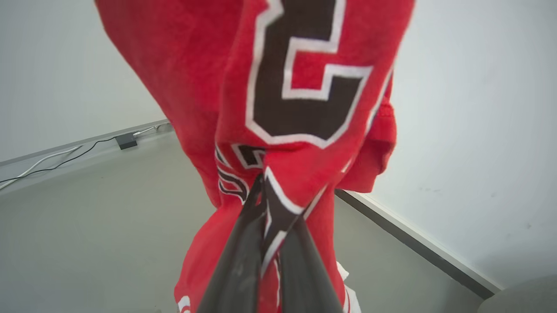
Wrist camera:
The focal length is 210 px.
camera range to the spot at (504, 214) ... 17 inches
straight-line distance the spot at (412, 263) to the spot at (149, 201) ... 32 inches
farther target (the spot at (107, 284), the spot at (412, 263)) ... the spot at (412, 263)
the spot at (504, 214) / the spot at (397, 278) distance ... 11 inches
farther item, the spot at (470, 137) vs the spot at (149, 201) ... the spot at (149, 201)
the spot at (397, 278) depth value ... 22 inches
the spot at (107, 284) to the spot at (387, 191) dist ... 30 inches
